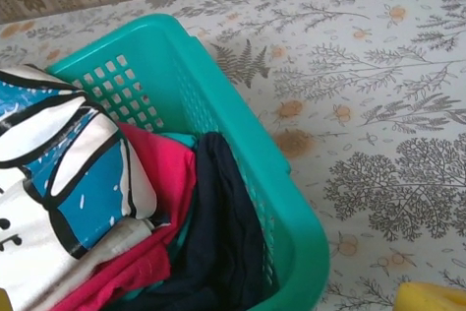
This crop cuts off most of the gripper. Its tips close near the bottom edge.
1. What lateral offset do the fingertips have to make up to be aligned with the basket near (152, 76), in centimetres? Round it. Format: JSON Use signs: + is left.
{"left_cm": 4}
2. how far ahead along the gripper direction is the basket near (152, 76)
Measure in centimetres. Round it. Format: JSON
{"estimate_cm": 26}
